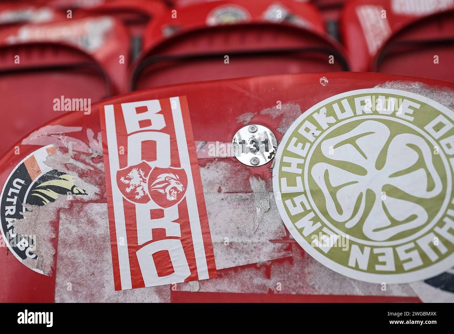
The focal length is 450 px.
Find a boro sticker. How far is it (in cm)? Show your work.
Position in the image: (154, 195)
Edges: (142, 101), (166, 283)
Size in pixels = sqrt((166 - 142)^2 + (283 - 101)^2) = 184 px
True size: about 10.1 cm
Depth = focal length * true size / size in pixels = 450 * 10.1 / 184 = 24.7 cm
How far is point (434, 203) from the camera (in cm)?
22.5
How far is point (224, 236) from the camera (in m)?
0.237
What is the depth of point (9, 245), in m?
0.244
